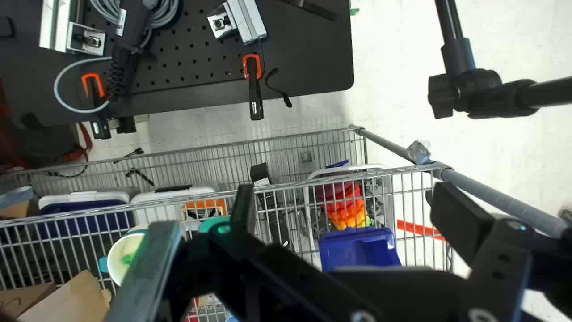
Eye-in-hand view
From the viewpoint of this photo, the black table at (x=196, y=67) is 0.56 metres away.
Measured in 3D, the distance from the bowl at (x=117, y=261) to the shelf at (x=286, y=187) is 0.35 metres.
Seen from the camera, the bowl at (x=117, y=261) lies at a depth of 0.62 metres.
